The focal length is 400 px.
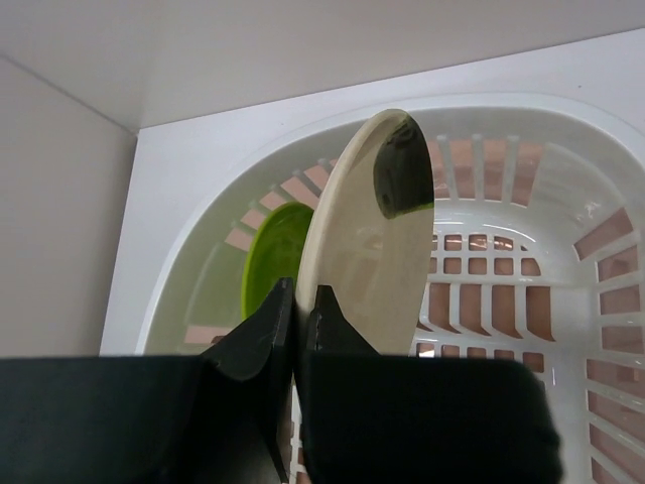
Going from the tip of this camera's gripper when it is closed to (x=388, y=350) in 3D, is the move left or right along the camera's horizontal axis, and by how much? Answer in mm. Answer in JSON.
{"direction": "right", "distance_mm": 43}

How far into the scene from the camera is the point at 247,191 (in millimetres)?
304

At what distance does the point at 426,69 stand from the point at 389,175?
0.305m

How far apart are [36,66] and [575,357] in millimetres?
639

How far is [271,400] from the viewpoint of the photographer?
0.069 meters

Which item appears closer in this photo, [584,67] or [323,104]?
[584,67]

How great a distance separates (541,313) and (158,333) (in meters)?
0.292

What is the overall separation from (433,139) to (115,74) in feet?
1.336

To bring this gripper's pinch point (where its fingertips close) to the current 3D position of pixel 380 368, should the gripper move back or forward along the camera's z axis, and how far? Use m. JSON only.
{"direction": "back", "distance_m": 0.116}

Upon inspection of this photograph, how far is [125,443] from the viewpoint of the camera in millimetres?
30

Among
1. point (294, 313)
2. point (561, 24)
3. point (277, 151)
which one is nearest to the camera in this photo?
point (294, 313)

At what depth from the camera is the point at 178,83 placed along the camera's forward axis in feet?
1.586

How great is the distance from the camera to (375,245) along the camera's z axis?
0.193 metres

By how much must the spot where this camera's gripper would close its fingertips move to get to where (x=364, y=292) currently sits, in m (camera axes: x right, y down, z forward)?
(0.026, 0.006, 0.042)

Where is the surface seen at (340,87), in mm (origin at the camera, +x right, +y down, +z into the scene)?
(21, -190, 474)

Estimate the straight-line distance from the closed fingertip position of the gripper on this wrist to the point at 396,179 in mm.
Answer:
78

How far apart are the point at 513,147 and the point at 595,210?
66 millimetres

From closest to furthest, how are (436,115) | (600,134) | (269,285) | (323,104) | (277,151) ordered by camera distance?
(600,134) < (436,115) < (277,151) < (269,285) < (323,104)

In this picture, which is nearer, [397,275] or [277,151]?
[397,275]

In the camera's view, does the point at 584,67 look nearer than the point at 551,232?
No

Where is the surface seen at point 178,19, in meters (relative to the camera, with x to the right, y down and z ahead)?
(-0.139, -0.219, 0.379)

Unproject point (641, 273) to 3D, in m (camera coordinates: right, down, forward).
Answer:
(0.168, 0.015, 0.206)

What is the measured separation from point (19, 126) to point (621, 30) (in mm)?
652

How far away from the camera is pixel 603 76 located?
363 mm

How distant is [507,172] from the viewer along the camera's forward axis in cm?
28.9

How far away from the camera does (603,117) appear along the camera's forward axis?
8.03 inches

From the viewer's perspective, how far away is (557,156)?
24.2 centimetres
